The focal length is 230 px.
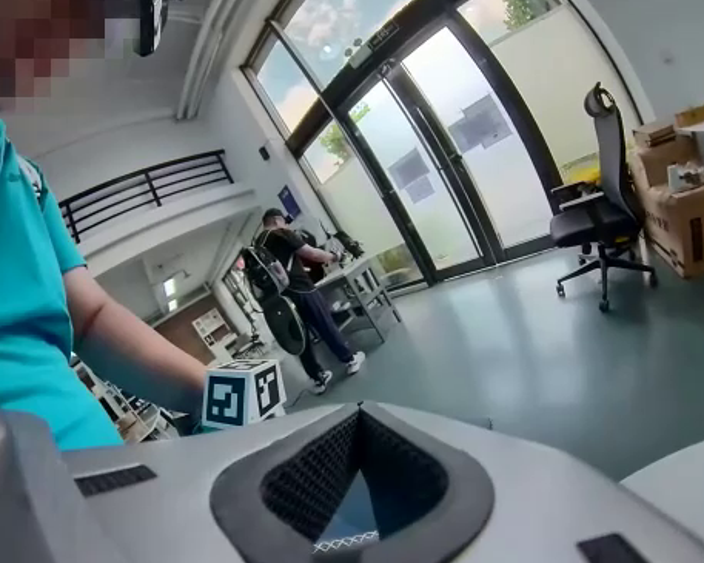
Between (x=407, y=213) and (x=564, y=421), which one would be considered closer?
(x=564, y=421)

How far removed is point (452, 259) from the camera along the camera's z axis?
2.464 m

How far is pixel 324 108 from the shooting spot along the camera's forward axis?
242.1 centimetres

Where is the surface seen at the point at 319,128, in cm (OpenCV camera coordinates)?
(-41.2, -189.2, 261.3)

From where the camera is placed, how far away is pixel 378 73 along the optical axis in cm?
190.8

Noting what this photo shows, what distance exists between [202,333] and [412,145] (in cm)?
613.5

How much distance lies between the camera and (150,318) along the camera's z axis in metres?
4.967

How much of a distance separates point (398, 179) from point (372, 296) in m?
1.317

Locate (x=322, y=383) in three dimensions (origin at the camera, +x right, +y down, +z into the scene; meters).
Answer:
(-0.259, 0.882, 1.924)

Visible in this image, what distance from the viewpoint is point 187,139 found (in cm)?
315.8

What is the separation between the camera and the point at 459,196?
2091mm

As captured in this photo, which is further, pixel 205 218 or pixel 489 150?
pixel 205 218

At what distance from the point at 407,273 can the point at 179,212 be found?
315.6 centimetres

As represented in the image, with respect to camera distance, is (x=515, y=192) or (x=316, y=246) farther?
(x=316, y=246)

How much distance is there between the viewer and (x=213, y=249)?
465.6cm

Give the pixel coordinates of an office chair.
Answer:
(604, 230)

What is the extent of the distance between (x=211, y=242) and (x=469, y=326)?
15.482 ft

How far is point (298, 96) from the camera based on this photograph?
2618 millimetres
